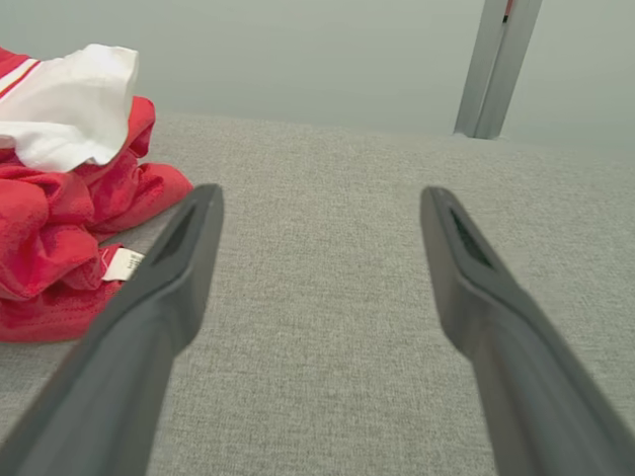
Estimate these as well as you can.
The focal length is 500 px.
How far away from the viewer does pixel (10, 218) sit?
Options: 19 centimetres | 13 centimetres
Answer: 19 centimetres
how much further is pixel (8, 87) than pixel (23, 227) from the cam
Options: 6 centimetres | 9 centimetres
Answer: 9 centimetres
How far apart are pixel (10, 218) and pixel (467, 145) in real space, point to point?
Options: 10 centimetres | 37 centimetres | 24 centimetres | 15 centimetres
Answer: 37 centimetres
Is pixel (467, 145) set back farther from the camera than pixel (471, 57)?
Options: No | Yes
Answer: No
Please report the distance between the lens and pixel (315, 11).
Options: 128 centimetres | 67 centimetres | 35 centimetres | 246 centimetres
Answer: 67 centimetres
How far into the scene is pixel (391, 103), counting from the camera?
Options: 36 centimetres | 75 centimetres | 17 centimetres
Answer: 75 centimetres
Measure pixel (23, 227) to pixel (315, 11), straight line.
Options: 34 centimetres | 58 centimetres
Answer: 58 centimetres
